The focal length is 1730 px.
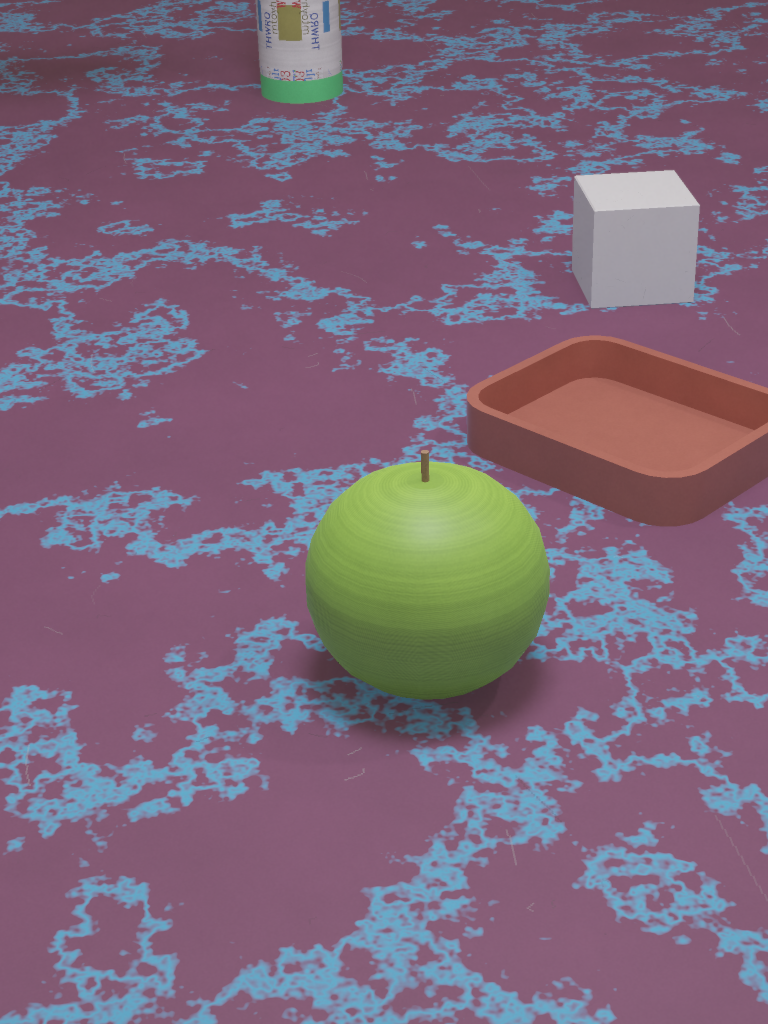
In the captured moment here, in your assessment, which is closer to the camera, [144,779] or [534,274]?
[144,779]

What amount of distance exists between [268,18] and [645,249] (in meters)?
0.41

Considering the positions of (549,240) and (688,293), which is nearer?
(688,293)

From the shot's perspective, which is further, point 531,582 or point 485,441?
point 485,441

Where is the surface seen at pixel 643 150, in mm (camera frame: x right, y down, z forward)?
(157, -219, 1046)

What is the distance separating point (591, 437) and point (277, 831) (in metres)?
0.27

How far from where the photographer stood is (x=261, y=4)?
44.51 inches

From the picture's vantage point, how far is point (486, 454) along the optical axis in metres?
0.71

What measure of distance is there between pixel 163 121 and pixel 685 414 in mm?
523

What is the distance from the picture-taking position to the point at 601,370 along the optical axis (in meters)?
0.76

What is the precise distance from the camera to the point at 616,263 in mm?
828

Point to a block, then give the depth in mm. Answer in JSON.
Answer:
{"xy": [634, 239], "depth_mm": 822}

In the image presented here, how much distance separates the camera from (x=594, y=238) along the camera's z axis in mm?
820

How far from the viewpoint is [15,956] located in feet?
1.53

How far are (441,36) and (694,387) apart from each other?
642 mm

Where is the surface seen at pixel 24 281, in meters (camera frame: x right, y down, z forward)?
(-0.185, -0.119, 0.890)

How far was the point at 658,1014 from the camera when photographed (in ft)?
1.45

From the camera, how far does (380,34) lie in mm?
1301
